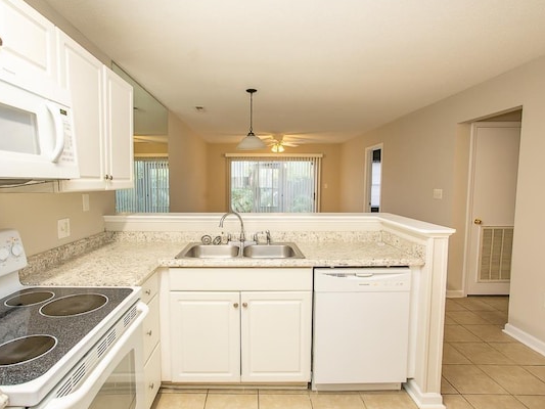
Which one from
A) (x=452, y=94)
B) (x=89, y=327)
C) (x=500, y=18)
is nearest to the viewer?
(x=89, y=327)

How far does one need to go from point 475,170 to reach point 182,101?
3.43 meters

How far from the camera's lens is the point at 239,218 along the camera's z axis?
2.33m

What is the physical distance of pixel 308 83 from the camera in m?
3.15

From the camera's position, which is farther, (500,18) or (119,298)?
(500,18)

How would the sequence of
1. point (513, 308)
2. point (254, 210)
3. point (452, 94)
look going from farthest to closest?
1. point (254, 210)
2. point (452, 94)
3. point (513, 308)

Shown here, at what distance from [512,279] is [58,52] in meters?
3.64

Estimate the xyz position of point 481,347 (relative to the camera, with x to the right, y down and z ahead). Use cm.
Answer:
(167, 115, 262)

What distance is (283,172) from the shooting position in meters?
7.85

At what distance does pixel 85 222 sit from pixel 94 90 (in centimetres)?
92

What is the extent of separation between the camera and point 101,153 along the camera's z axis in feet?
5.33

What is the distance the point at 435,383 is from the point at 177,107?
12.6 feet

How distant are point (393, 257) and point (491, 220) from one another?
2.46 metres

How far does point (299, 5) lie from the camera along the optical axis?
70.8 inches

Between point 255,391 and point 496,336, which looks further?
point 496,336

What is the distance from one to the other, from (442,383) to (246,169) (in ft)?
20.6

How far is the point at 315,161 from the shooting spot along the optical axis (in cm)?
792

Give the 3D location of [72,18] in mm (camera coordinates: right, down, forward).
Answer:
(-1205, -1114, 1825)

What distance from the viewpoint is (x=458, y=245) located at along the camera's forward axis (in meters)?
3.68

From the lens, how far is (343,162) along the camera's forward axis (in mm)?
7701

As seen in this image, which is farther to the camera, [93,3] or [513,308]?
[513,308]

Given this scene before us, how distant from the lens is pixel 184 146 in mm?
4990

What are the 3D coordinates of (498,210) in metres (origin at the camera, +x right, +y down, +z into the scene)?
(2.50, 0.07, 3.65)
